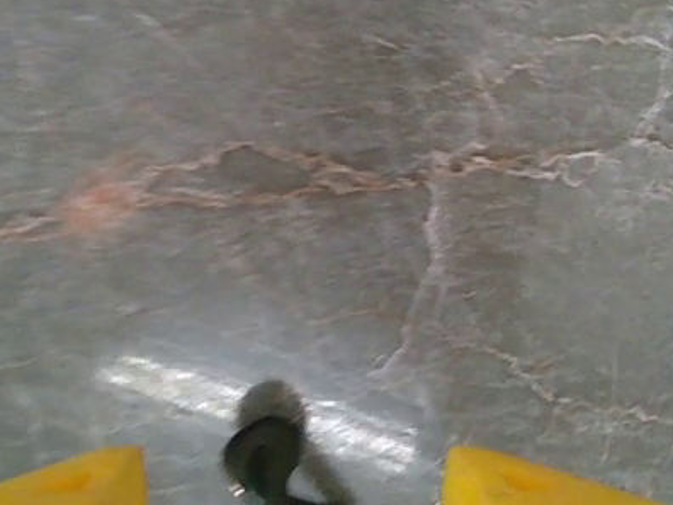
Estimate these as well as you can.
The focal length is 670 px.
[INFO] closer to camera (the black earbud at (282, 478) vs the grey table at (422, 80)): grey table
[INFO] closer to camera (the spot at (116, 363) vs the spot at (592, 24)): spot at (592, 24)
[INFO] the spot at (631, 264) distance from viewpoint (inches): 5
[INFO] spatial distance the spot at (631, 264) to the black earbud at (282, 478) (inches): 3
